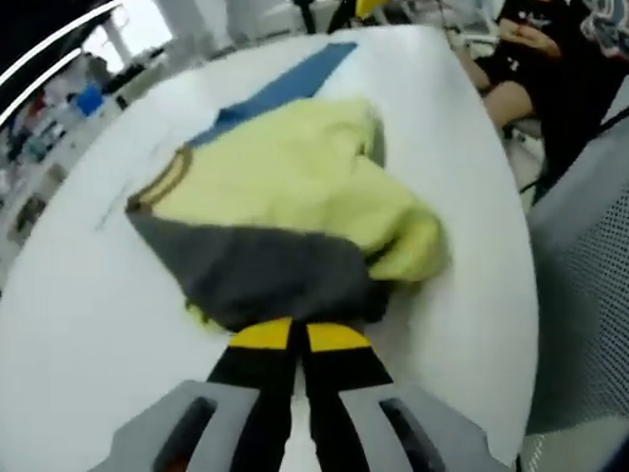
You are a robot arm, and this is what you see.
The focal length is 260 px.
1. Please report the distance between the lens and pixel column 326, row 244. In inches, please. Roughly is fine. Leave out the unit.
7
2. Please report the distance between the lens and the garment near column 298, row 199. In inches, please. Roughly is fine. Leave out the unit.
8
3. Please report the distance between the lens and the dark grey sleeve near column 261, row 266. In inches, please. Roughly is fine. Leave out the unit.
7
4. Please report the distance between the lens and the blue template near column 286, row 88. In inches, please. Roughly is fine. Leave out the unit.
16
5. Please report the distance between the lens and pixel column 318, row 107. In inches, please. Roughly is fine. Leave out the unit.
12
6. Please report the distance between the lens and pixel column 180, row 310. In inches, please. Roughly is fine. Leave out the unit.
8
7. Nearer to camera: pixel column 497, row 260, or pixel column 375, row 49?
pixel column 497, row 260
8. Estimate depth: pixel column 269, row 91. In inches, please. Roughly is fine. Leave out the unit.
16
